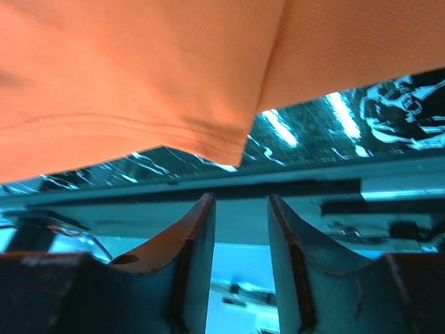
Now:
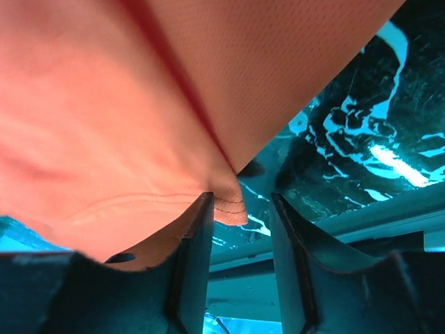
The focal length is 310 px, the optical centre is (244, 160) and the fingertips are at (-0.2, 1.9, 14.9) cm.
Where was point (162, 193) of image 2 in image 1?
[145, 120]
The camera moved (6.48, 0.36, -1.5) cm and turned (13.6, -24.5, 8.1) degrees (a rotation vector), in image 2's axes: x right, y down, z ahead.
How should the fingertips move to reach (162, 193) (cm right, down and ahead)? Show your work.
Match in image 1: (145, 120)
Lens distortion: small
With the camera's turn undone = (145, 120) rotated by (-13.6, 24.5, -8.1) degrees = (282, 199)
Disparity in x = 282 - 162 = 120 px
Pixels from centre = 282 - 244 = 38 px
Depth = (focal length · move right - pixels from centre · move ahead) / disparity = (310 · 6.48 - 38 · (-1.5)) / 120 = (2008.8 - (-57)) / 120 = 2065.8 / 120 = 17.2 cm
Right of the camera = (x - centre x) · depth / focal length = (162 - 244) · 17.2 / 310 = -4.5 cm
Down from the camera = (y - centre y) · depth / focal length = (193 - 160) · 17.2 / 310 = 1.8 cm
From the fingertips = (right, down, depth) - fingertips = (-4.5, 1.8, 17.2) - (-0.2, 1.9, 14.9) = (-4.3, -0.1, 2.3) cm
Would closing now pinch that exact spot? no
